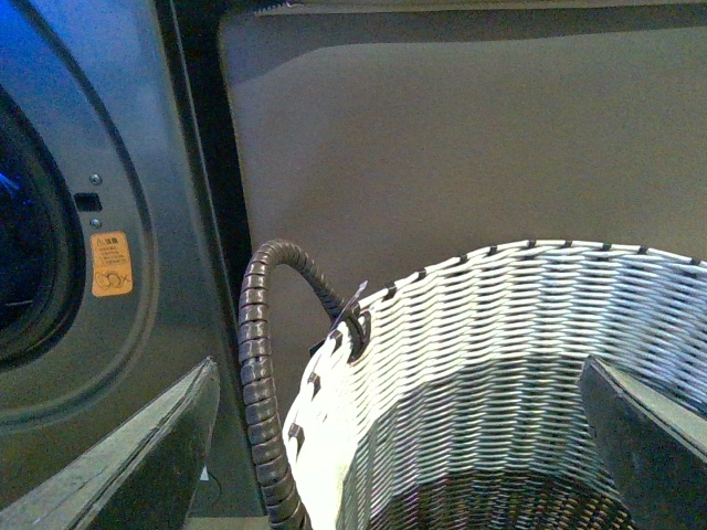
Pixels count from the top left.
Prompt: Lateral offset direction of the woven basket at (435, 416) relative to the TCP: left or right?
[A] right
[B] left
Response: [A]

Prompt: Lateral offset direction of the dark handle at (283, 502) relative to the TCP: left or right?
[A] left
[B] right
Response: [A]

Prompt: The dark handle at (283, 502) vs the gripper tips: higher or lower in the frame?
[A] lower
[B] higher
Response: [A]

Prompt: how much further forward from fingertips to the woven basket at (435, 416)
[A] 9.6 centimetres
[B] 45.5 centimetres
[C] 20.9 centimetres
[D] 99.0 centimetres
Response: [C]

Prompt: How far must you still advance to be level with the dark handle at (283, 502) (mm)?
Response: 14 millimetres

